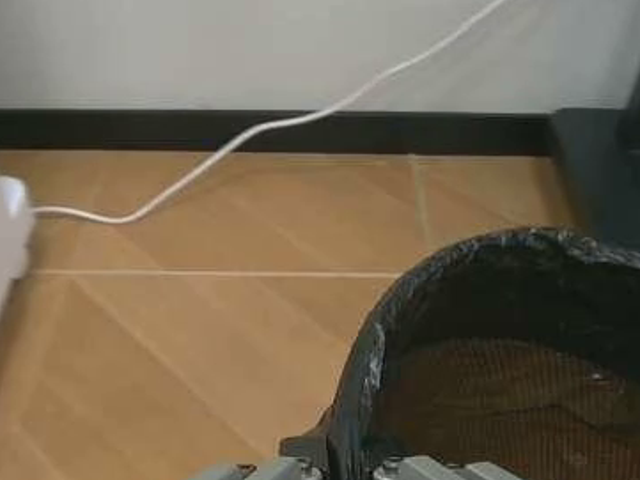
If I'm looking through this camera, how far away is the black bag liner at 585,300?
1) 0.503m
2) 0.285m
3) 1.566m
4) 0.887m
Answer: 2
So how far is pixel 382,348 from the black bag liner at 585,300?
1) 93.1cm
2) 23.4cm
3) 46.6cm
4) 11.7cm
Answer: 4
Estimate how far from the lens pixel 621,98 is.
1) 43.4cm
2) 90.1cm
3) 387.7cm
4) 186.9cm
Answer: 2
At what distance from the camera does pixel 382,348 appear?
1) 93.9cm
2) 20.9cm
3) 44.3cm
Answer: 2
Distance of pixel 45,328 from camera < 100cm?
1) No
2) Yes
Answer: 2
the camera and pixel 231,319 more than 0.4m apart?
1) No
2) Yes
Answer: 2
